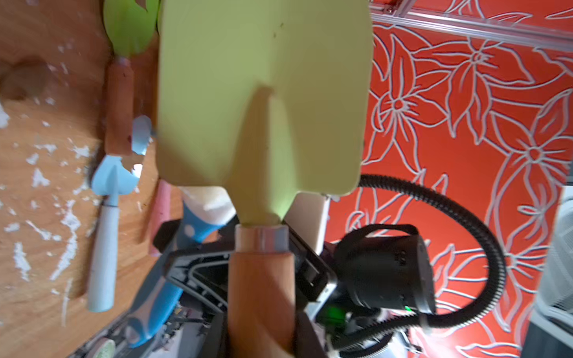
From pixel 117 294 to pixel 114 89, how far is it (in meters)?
0.255

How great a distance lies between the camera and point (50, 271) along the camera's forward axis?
0.712 feet

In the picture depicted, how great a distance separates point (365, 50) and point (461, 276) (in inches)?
36.43

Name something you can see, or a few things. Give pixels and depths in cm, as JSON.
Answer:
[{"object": "hand trowel", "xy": [262, 70], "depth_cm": 8.8}]

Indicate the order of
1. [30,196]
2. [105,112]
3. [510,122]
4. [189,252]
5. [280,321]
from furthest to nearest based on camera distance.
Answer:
[510,122] > [105,112] > [30,196] > [189,252] > [280,321]

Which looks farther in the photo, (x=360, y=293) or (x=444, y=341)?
(x=444, y=341)

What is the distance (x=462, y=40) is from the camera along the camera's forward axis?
81.5 cm

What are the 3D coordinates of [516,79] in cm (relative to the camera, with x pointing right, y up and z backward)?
(63.1, 26.0, -80.9)

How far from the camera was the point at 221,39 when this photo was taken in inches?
3.24

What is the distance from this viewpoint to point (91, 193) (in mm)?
249

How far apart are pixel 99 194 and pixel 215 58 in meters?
0.246

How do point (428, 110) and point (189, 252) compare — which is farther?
point (428, 110)

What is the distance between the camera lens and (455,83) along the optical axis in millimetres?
819

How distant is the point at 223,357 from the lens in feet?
0.247

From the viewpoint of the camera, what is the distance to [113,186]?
0.876 feet

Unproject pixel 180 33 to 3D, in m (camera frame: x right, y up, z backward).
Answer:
(-0.033, 0.043, -0.079)

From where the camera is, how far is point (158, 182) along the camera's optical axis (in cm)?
37.5

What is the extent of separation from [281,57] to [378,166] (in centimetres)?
79.8
